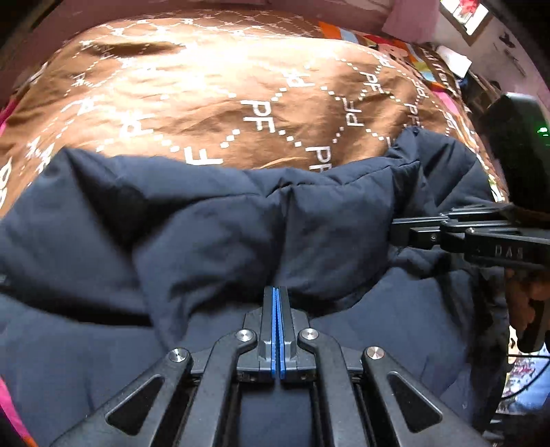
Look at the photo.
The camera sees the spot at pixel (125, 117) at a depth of 0.12 meters.
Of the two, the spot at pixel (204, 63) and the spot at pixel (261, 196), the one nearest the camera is the spot at pixel (261, 196).
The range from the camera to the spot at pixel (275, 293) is 0.11 meters.
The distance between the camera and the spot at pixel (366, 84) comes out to 0.18 meters.
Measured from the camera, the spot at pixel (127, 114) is 0.12 meters away.
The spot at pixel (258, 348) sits 0.07 meters from the camera.
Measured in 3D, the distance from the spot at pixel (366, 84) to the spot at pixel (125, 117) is 0.25 meters.
